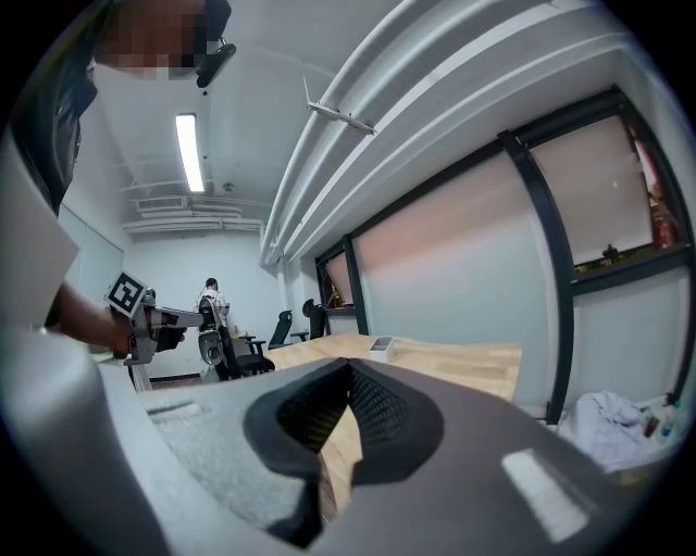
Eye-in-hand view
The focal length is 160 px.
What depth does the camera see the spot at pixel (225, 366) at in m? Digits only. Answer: 2.03
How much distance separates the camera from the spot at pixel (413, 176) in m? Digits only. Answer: 1.00
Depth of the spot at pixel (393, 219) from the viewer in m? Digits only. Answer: 1.43
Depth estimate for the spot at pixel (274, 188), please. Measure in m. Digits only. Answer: 2.79
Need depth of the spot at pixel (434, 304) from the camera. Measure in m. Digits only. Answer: 1.17
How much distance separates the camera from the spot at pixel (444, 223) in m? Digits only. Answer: 1.05
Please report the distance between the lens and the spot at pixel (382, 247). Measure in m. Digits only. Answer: 1.57
